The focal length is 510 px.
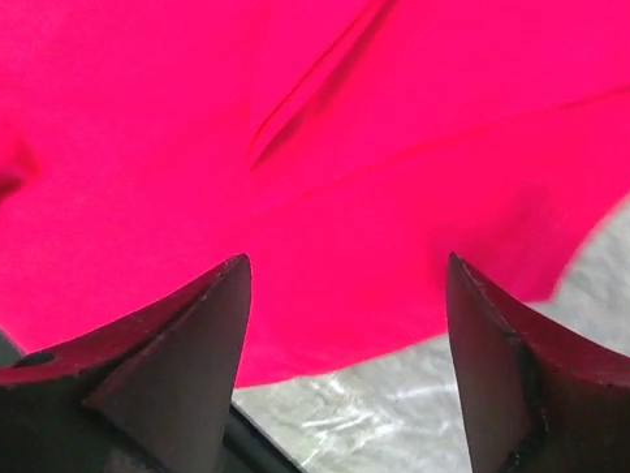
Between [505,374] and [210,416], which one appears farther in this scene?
[210,416]

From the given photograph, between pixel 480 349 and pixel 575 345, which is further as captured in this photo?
pixel 480 349

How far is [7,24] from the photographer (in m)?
0.24

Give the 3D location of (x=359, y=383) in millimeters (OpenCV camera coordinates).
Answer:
(25, 80, 284)

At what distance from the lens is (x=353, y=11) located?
190mm

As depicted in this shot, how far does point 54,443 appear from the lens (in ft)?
0.20

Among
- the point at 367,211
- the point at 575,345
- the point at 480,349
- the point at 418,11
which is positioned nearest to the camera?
the point at 575,345

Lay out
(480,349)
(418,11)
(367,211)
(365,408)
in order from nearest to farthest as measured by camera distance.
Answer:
(480,349)
(418,11)
(367,211)
(365,408)

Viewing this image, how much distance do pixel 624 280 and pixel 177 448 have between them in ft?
0.71

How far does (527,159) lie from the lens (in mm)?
213

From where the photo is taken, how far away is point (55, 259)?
28.0 cm

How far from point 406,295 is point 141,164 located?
14.3 cm

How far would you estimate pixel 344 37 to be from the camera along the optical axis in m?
0.19

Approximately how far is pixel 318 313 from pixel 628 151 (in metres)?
0.16

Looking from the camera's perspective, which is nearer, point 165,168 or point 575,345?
point 575,345

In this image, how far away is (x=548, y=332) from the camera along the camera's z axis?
0.288 feet

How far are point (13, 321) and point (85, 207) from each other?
0.261 ft

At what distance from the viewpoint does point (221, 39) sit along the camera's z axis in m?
0.22

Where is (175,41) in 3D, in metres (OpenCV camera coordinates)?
(-0.061, -0.085, 0.225)

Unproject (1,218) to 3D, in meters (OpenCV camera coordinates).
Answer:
(-0.157, -0.010, 0.271)

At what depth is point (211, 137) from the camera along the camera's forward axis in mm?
238

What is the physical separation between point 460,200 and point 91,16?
0.18 metres

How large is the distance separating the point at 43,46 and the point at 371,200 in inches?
6.47
